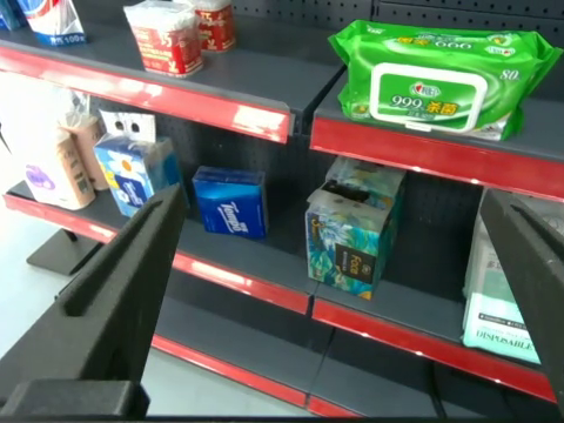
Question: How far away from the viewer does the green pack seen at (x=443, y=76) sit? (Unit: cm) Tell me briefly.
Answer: It's roughly 37.6 cm from the lens.

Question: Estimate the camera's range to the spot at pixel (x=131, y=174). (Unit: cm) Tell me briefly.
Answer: I'd say 85.5 cm.

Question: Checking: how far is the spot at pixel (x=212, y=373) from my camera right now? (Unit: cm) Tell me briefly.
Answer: Maybe 120.3 cm.

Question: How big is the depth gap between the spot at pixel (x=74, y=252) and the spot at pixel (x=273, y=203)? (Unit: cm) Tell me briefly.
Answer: By about 86.2 cm.

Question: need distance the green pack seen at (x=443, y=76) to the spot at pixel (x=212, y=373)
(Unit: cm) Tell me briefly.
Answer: Just about 110.3 cm.

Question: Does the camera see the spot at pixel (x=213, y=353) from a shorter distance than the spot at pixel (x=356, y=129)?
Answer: No

